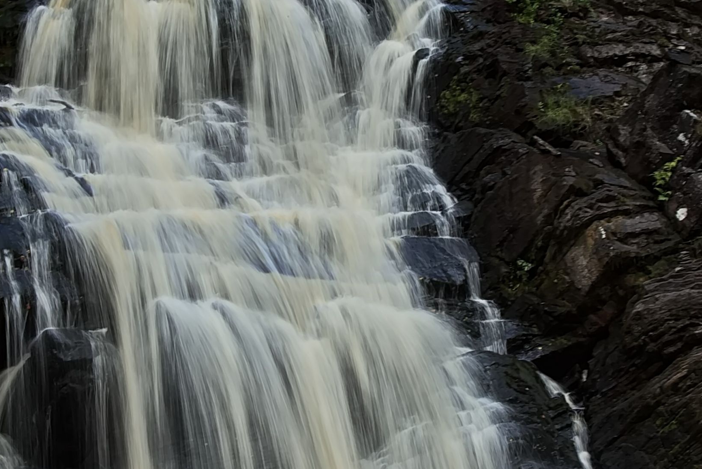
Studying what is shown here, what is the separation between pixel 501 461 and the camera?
38.3ft

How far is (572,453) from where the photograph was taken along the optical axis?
12090mm

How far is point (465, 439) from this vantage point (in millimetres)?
11862

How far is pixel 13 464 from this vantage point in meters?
11.0

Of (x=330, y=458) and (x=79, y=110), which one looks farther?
(x=79, y=110)

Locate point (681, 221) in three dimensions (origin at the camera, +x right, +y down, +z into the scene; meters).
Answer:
(4.71, -0.19, 13.59)

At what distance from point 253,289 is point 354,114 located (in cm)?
589

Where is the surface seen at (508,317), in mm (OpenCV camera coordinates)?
(2327, 1220, 13982)

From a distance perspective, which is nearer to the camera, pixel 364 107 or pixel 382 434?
pixel 382 434

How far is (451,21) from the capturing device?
19.0 meters

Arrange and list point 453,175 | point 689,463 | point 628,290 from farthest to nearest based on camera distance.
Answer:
point 453,175
point 628,290
point 689,463

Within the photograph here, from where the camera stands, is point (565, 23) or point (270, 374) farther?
point (565, 23)

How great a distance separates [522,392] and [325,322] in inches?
109

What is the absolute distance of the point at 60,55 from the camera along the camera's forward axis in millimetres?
17419

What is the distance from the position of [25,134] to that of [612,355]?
9.54m

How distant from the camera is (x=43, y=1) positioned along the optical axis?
60.2 feet

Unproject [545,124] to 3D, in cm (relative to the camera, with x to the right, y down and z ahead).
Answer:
(324, -184, 1579)

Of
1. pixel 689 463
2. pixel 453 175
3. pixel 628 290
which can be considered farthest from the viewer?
pixel 453 175

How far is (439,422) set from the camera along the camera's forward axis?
39.4ft

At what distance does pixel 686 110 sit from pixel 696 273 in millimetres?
3152

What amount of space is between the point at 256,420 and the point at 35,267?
3.48 metres

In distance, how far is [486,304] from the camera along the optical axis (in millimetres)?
14158

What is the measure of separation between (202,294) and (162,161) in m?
3.78
